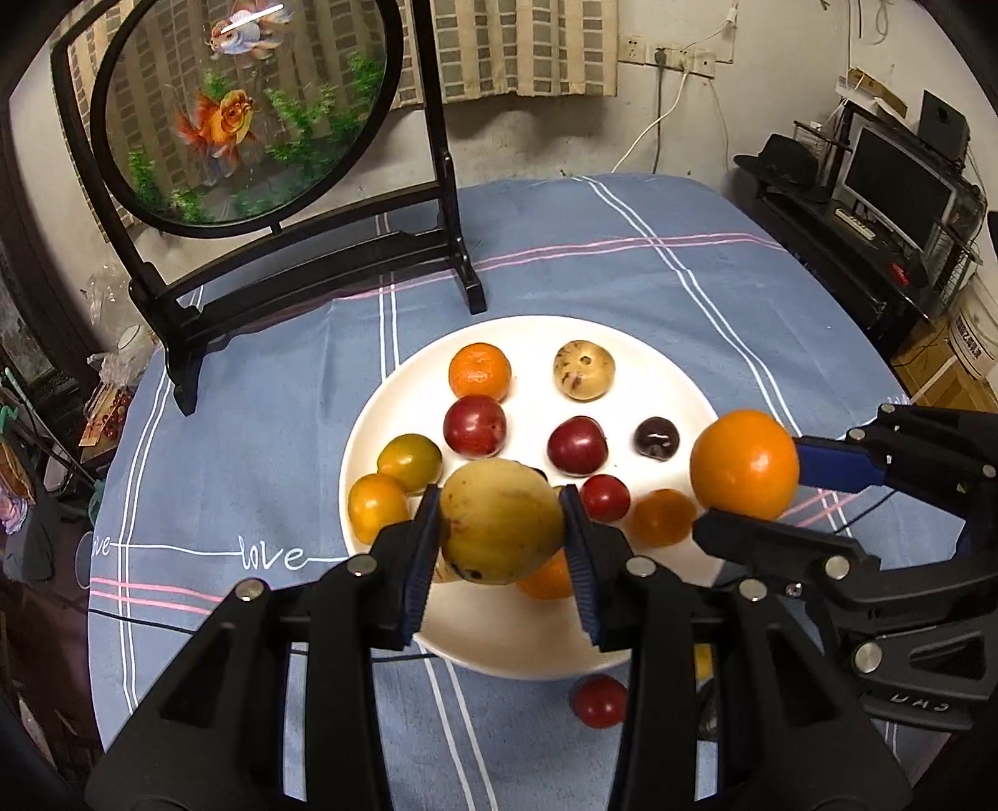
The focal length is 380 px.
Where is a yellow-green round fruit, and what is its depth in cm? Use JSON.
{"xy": [503, 521], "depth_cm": 9.6}
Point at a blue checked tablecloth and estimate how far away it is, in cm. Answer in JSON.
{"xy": [562, 275], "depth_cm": 37.6}
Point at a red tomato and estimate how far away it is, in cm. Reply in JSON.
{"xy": [599, 700], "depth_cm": 14.9}
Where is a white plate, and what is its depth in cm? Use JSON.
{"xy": [499, 643], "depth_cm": 17.9}
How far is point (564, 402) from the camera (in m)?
0.286
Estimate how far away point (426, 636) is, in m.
0.171
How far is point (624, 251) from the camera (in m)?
0.388
